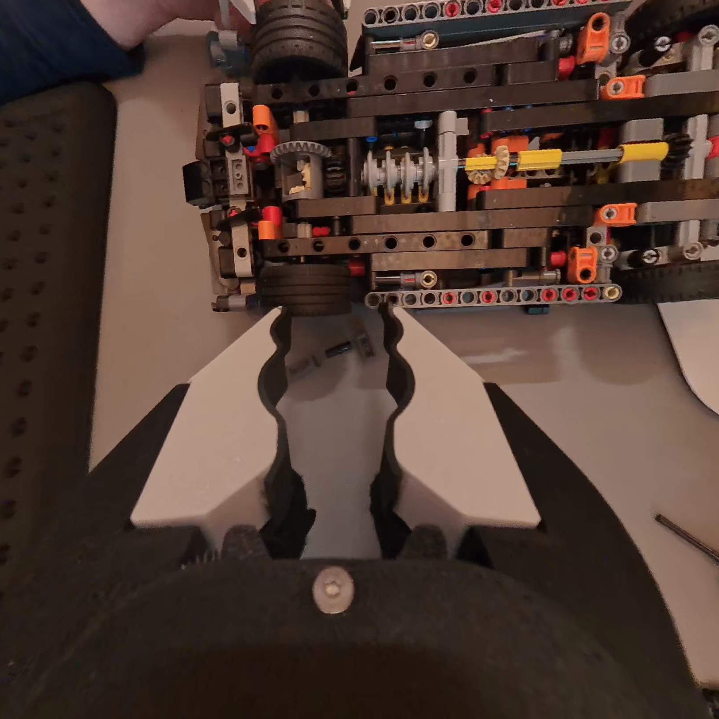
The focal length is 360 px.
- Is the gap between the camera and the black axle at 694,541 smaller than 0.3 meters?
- Yes
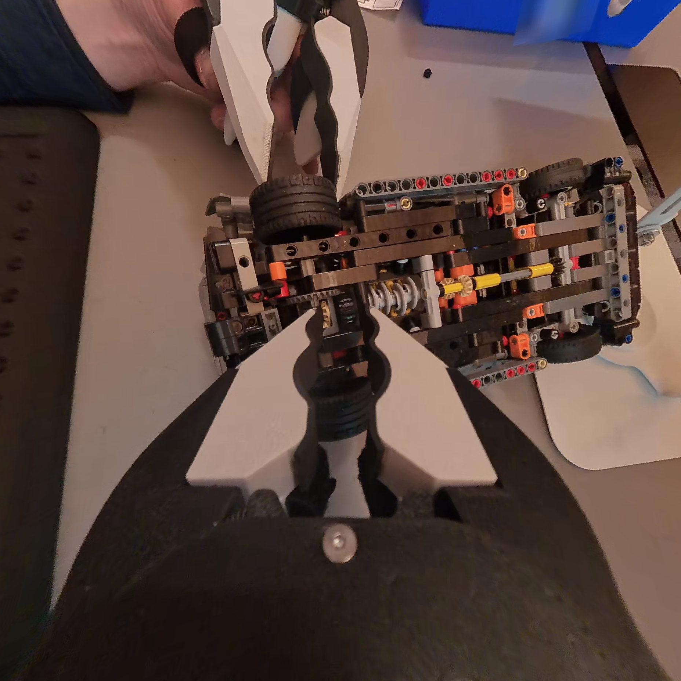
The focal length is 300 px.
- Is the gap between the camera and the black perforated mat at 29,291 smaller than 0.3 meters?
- Yes
